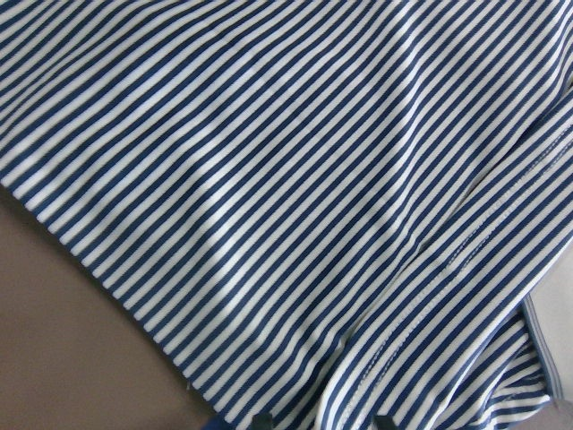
1. Estimate, in the real 3D scene, the distance from the spot at pixel (244, 80) to the spot at pixel (282, 250).
about 8 centimeters
2. depth from camera for the spot at pixel (125, 24)
about 18 centimeters
3. I'd like the distance from the camera to the spot at pixel (38, 73).
about 18 centimeters
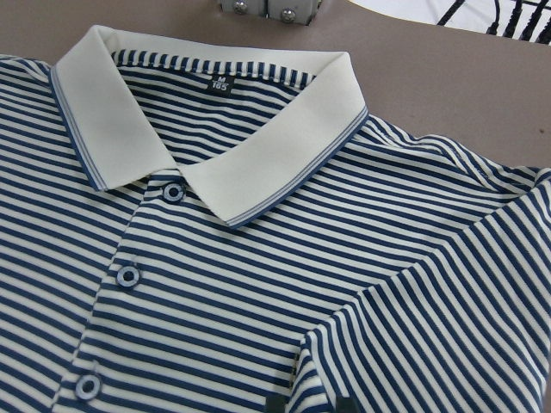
4. Estimate, in the real 3D scene, the distance from the spot at pixel (172, 74) to the spot at pixel (307, 67).
about 8 centimeters
5. depth from camera for the spot at pixel (219, 94)
about 24 centimeters
6. I'd like the distance from the camera to the spot at pixel (222, 117).
about 24 centimeters
